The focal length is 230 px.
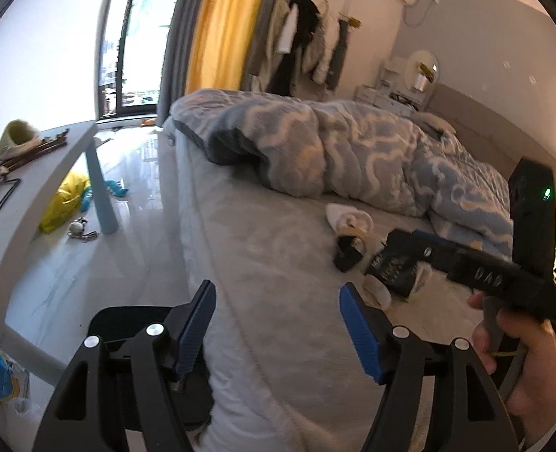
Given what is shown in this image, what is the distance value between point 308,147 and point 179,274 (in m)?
0.613

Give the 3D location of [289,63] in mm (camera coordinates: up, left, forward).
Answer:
(1288, -95, 1498)

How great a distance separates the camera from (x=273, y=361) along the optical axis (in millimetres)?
186

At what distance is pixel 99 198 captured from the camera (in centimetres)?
67.2

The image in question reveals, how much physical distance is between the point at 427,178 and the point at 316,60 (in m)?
1.793

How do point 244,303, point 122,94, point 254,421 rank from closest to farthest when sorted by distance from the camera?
point 254,421 → point 244,303 → point 122,94

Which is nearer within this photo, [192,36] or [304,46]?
[192,36]

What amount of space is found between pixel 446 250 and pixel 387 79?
9.107 ft

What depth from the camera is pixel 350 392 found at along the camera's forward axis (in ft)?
0.537

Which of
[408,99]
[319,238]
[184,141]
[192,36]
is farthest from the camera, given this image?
[408,99]

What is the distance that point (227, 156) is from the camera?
40.0 centimetres

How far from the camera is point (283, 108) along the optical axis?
1.066ft

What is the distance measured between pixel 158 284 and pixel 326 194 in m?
0.598

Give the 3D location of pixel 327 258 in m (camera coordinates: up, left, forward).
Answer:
(-0.043, -0.065, 0.297)

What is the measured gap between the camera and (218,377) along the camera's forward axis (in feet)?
0.723

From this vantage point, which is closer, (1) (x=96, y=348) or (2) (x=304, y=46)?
(1) (x=96, y=348)

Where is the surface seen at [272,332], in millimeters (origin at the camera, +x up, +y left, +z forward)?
(-103, 5, 207)

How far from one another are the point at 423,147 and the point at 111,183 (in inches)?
52.58

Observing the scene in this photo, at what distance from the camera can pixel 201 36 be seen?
1.228 m

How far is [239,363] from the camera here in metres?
0.194

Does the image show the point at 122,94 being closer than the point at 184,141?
No

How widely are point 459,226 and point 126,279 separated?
3.188 ft

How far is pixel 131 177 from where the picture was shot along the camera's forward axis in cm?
107.5
